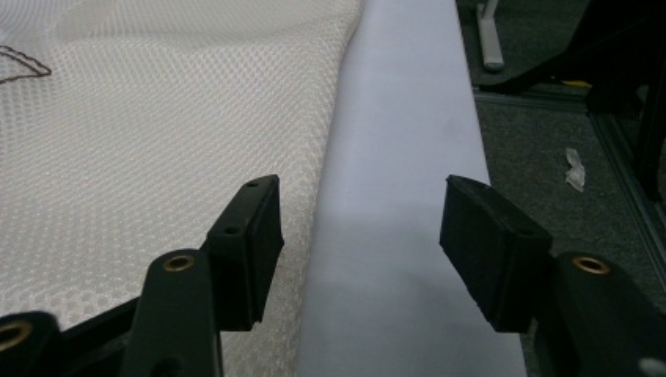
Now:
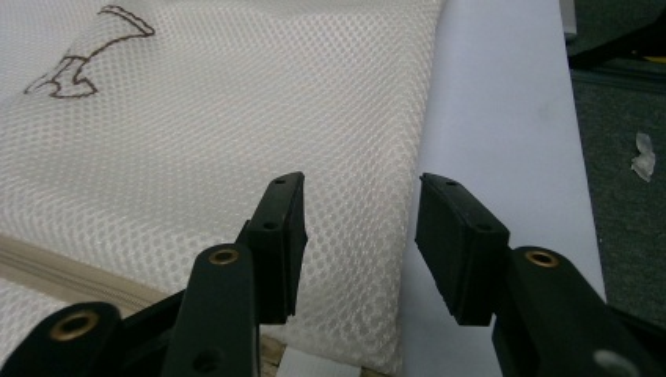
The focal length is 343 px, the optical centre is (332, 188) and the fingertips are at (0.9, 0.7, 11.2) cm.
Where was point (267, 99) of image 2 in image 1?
[170, 134]
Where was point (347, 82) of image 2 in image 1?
[251, 111]
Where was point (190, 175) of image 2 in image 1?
[95, 224]
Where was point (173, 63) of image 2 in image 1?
[70, 103]
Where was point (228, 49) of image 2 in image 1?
[131, 86]
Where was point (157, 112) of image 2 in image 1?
[55, 157]
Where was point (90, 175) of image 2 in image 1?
out of view
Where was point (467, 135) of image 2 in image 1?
[372, 156]
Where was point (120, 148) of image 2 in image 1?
[13, 202]
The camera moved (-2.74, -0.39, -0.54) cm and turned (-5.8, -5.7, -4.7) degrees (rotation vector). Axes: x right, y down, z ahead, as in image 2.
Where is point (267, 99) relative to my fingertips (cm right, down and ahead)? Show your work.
In image 1: (170, 134)
Lens distortion: small
Without the rotation = (170, 134) rotated by (5.8, 5.7, 4.7) degrees = (213, 89)
Parallax in x = 213 - 267 = -54 px
Pixels from centre = 213 - 332 = -119 px
Depth = (focal length * move right - pixels from centre * move ahead) / parallax = (343 * (-2.74) - (-119) * (-0.54)) / (-54) = (-939.82 - 64.26) / (-54) = -1004.08 / (-54) = 18.6 cm
Right of the camera = (x - centre x) * depth / focal length = (267 - 332) * 18.6 / 343 = -3.5 cm
Down from the camera = (y - centre y) * depth / focal length = (99 - 188) * 18.6 / 343 = -4.8 cm
Offset = (right, down, depth) - fingertips = (-3.5, -4.8, 18.6) - (0.9, 0.7, 11.2) = (-4.4, -5.5, 7.4) cm
Is that point where the fingertips would close? no
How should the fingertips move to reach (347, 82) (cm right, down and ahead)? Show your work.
In image 1: (251, 111)
Lens distortion: small
Without the rotation = (251, 111) rotated by (5.8, 5.7, 4.7) degrees = (293, 70)
Parallax in x = 293 - 347 = -54 px
Pixels from centre = 293 - 332 = -39 px
Depth = (focal length * move right - pixels from centre * move ahead) / parallax = (343 * (-2.74) - (-39) * (-0.54)) / (-54) = (-939.82 - 21.06) / (-54) = -960.88 / (-54) = 17.8 cm
Right of the camera = (x - centre x) * depth / focal length = (347 - 332) * 17.8 / 343 = 0.8 cm
Down from the camera = (y - centre y) * depth / focal length = (82 - 188) * 17.8 / 343 = -5.5 cm
Offset = (right, down, depth) - fingertips = (0.8, -5.5, 17.8) - (0.9, 0.7, 11.2) = (-0.1, -6.2, 6.6) cm
Is that point where the fingertips would close? no
